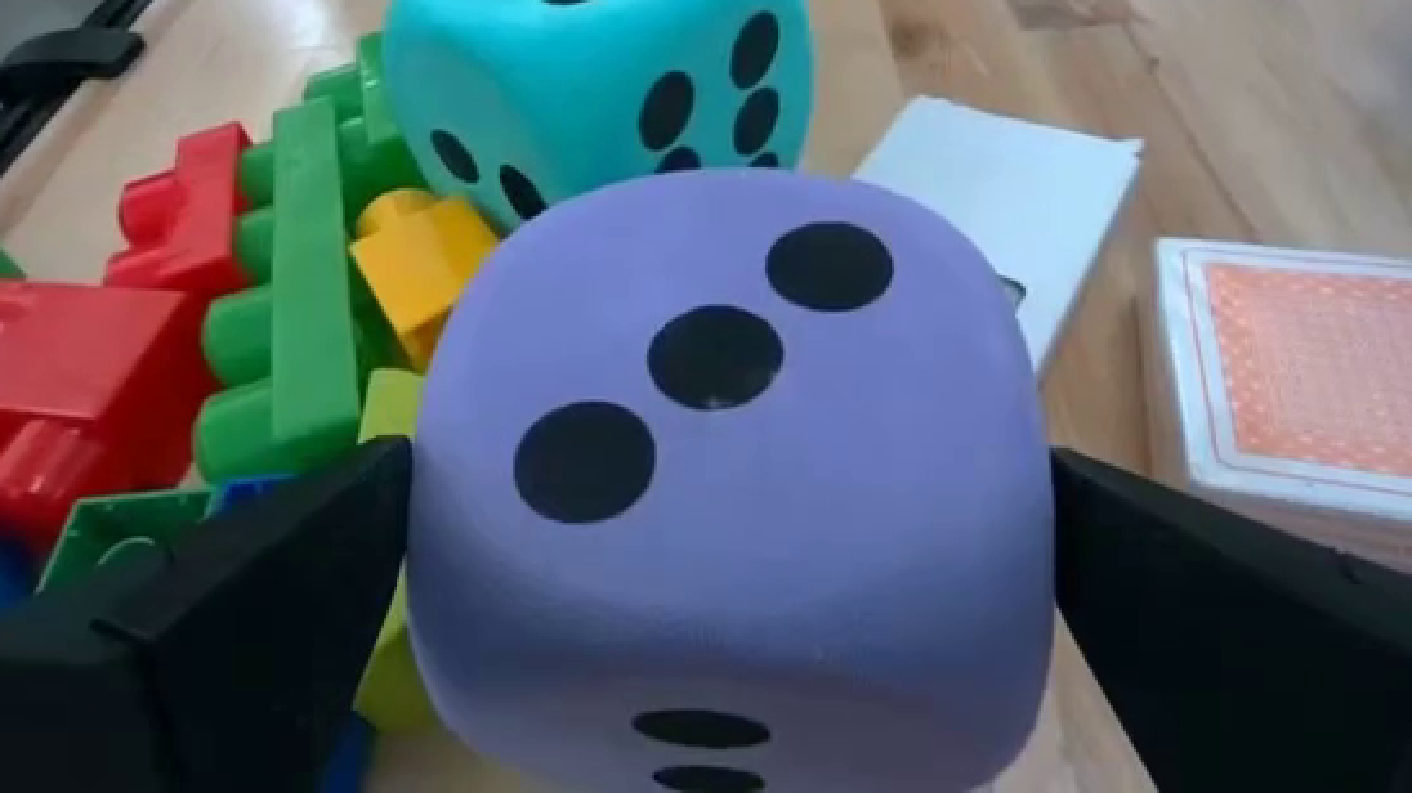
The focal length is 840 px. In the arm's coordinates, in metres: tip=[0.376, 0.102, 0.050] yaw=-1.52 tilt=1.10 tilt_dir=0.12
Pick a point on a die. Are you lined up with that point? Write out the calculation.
Die: at (720, 459)
Going straight down, the gripper lands at: (725, 474)
Error right in the image: about 0.000 m
Error up in the image: about -0.009 m
Image right, in the arm's axes = (cos(yaw), sin(yaw)) = (cos(-1.52), sin(-1.52)) = (0.051, -0.999)
Image up, in the arm's axes = (-sin(yaw), cos(yaw)) = (0.999, 0.051)
Move = error right * image right + error up * image up = 0.000 * (0.051, -0.999) + (-0.009) * (0.999, 0.051) = (-0.009, 0.000) m
Target = tip + move = (0.376, 0.102) + (-0.009, 0.000) = (0.367, 0.102) m
Length of the move = sqrt((-0.009)^2 + 0.000^2) = 0.009 m
Lined up (within 0.02 m)? 0.009 < 0.02, so yes
